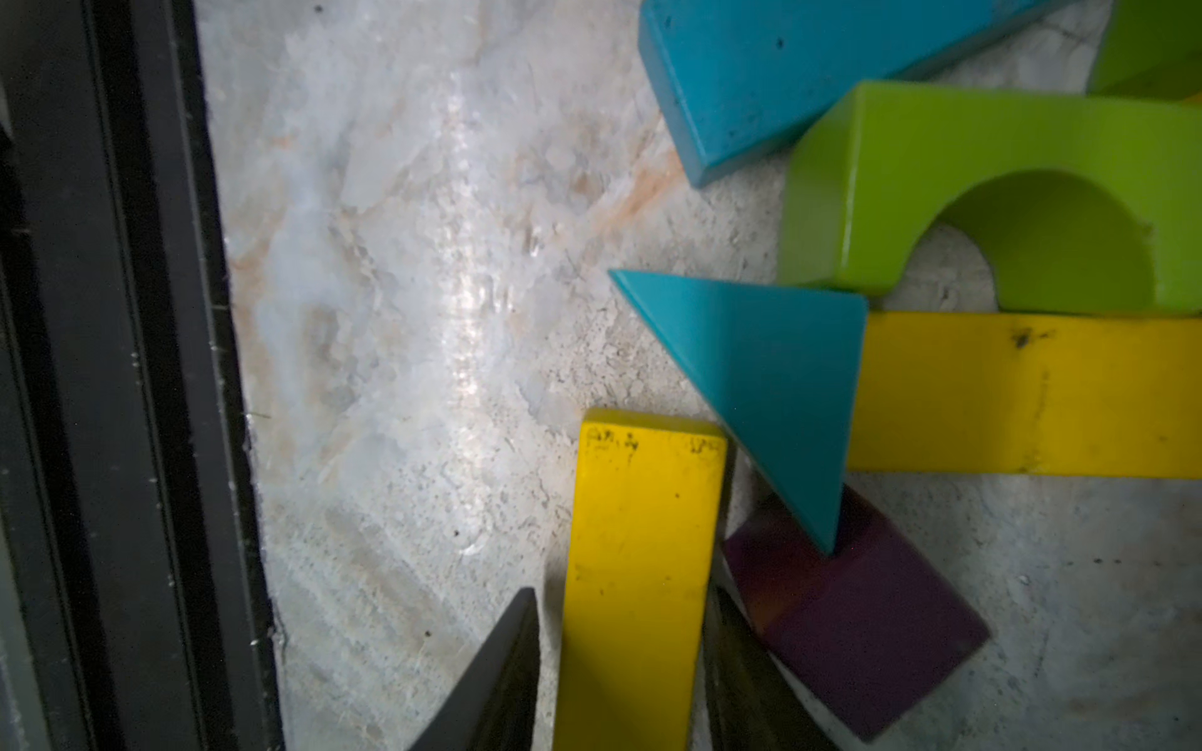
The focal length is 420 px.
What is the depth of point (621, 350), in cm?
9.8
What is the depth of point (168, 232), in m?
0.095
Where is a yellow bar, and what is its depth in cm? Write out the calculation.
Location: (653, 462)
Endpoints: (567, 579), (706, 592)
Apparent size = √((706 - 567)² + (592 - 579)²) = 140 px
True size ≈ 2.9 cm
Distance = focal length · true size / apparent size = 420 · 2.9 / 140 = 8.7 cm
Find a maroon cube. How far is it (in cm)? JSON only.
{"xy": [861, 619], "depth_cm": 7.4}
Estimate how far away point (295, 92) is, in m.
0.093
